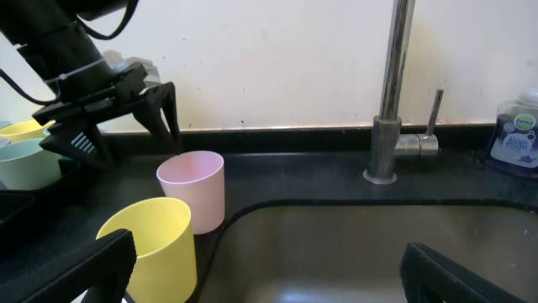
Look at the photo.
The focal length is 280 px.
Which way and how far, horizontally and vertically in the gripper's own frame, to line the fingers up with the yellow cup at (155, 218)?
Left: 11.2 cm; down: 10.6 cm

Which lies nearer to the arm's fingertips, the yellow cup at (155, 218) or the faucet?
The yellow cup

